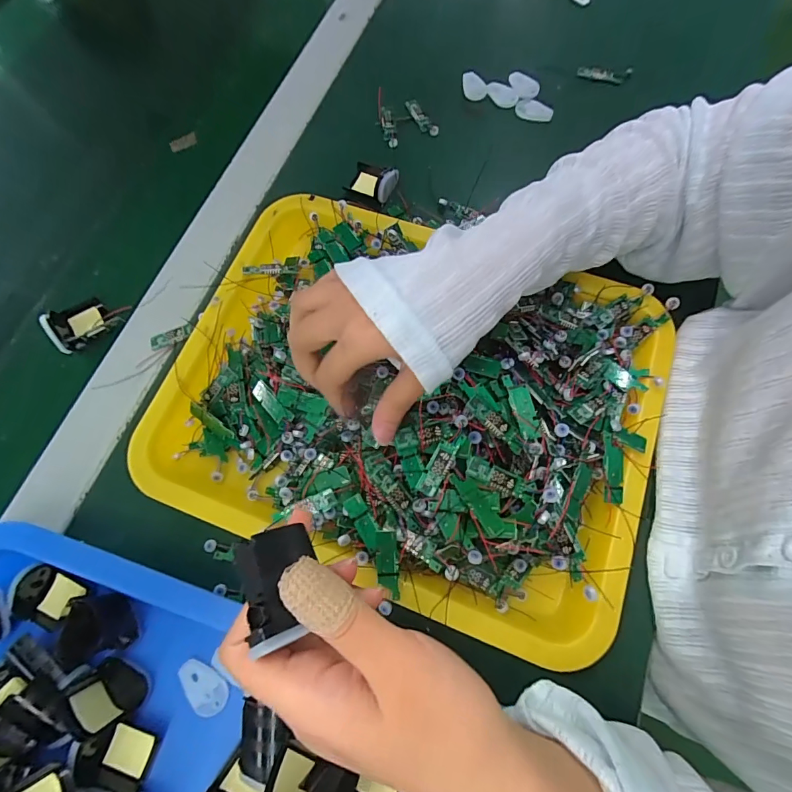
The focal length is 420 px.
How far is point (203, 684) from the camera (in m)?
0.26
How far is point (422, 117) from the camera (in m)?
0.41
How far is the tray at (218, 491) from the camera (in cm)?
29.1
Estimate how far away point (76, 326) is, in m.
0.34
